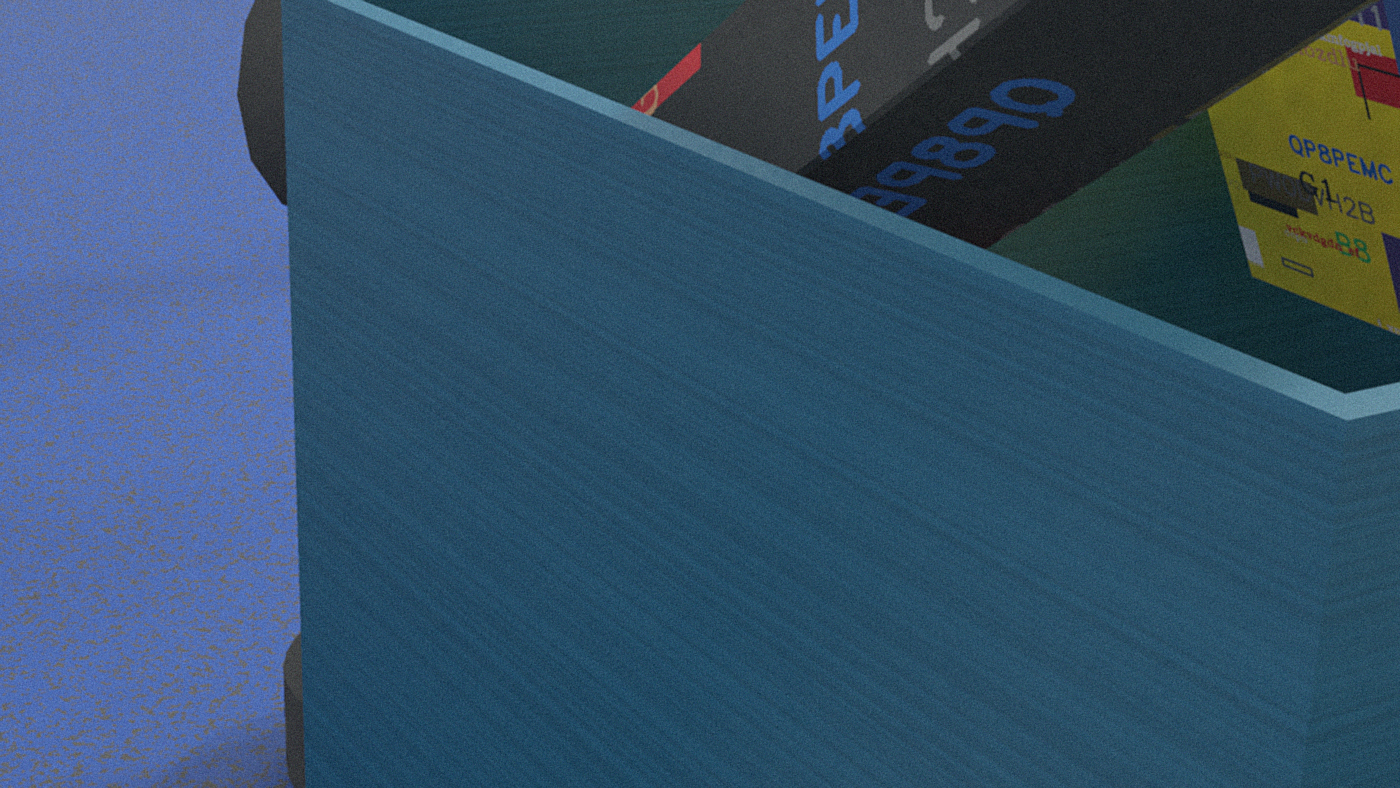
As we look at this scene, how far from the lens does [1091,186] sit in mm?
539

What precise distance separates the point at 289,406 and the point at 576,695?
0.507 m

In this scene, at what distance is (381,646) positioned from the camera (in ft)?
1.423

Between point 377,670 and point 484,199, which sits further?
point 377,670

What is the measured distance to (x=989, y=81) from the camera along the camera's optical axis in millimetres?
328

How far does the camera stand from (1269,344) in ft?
1.925

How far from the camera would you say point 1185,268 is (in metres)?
0.563

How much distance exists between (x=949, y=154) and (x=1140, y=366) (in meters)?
0.113

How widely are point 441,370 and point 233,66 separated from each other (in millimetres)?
1067

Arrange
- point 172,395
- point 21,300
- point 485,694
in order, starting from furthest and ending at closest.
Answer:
point 21,300 > point 172,395 > point 485,694

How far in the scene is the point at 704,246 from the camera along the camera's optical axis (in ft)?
1.028

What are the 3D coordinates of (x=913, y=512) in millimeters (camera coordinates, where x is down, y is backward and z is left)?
(14, -281, -26)

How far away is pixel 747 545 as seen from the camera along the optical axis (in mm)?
316

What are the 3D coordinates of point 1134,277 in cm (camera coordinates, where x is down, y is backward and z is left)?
(-2.8, -55.5, -10.3)

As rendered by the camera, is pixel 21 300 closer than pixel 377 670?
No

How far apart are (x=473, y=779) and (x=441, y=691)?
17 mm

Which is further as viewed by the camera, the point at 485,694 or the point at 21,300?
the point at 21,300

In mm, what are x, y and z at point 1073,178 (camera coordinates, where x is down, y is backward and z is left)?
(-33, -359, -57)

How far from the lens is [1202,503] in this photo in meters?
0.238

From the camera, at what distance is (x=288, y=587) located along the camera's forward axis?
0.706 metres

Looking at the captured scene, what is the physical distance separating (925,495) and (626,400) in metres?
0.071

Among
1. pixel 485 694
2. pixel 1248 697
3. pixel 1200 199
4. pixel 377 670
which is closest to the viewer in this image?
pixel 1248 697

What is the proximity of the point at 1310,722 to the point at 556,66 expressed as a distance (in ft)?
0.854
